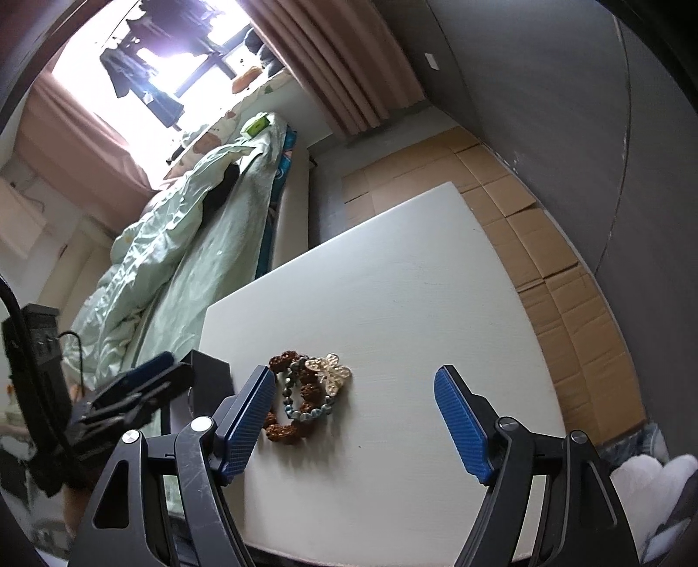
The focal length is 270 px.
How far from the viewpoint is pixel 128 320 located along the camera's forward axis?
71.9 cm

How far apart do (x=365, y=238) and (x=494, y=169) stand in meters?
0.829

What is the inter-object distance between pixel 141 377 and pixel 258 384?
6.47 inches

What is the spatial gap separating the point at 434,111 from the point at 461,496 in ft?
5.540

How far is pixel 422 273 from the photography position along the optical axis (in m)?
0.242

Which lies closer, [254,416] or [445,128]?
[254,416]

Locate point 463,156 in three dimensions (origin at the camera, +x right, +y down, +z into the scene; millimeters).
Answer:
(456, -595, 929)

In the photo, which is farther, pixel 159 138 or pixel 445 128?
pixel 159 138

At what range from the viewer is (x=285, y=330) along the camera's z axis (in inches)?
11.91

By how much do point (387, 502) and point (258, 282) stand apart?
0.329 meters

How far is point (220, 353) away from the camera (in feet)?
1.157

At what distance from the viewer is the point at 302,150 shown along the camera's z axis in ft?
4.392

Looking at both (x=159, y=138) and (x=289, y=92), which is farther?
(x=159, y=138)

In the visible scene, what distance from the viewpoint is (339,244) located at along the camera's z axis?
0.325 metres

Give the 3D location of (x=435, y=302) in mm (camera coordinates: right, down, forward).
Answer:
(70, 2, 222)

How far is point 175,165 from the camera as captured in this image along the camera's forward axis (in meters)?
1.435

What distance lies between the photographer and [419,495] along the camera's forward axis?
152mm

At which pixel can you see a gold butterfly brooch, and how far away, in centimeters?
(327, 373), 23.2 centimeters
